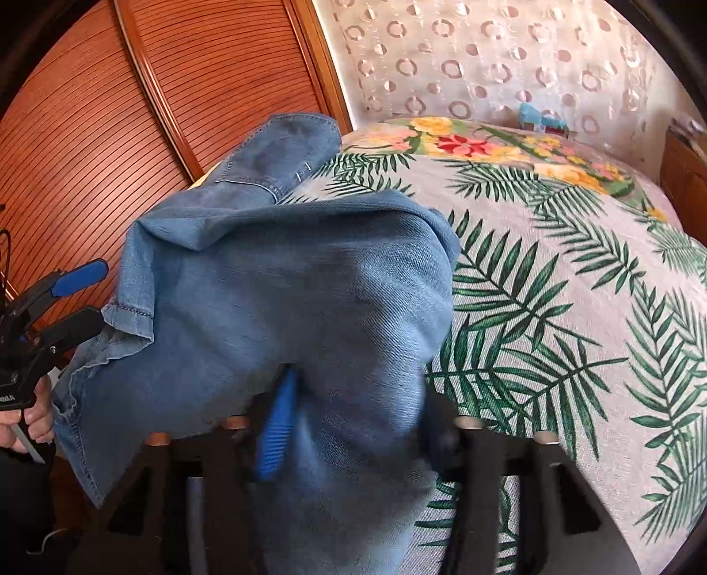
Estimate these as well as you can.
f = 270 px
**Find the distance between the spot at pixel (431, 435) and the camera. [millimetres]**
Approximately 77 millimetres

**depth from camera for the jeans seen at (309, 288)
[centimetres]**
Approximately 12.5 centimetres

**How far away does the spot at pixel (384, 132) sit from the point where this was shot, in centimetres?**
Approximately 97.6 centimetres

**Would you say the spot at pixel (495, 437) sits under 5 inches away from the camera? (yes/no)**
Yes

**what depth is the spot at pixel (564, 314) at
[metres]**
Approximately 0.138 metres

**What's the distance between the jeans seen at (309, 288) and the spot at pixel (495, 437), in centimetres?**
Approximately 9.8 centimetres

